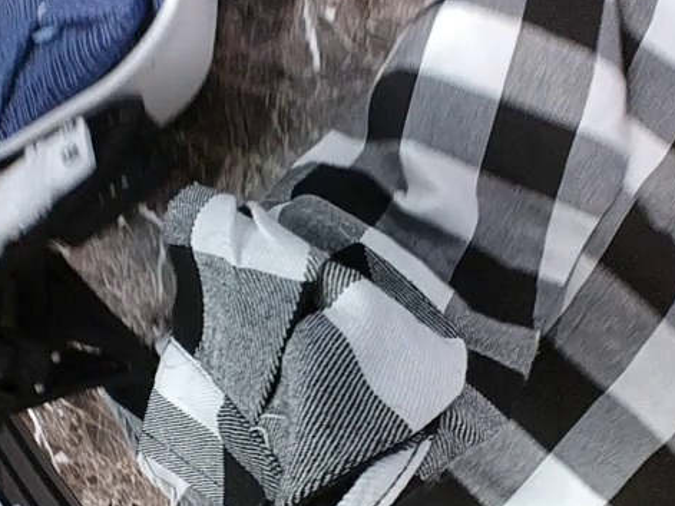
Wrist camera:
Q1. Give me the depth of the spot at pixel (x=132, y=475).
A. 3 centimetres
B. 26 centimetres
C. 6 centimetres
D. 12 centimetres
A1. B.

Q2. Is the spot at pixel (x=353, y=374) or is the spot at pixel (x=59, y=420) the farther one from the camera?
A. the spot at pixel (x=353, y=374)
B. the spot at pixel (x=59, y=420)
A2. B.

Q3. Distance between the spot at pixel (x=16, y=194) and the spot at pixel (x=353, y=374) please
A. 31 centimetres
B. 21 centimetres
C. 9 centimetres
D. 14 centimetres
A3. D.

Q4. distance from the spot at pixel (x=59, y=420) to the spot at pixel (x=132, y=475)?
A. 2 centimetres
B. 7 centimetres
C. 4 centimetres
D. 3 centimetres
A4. B.

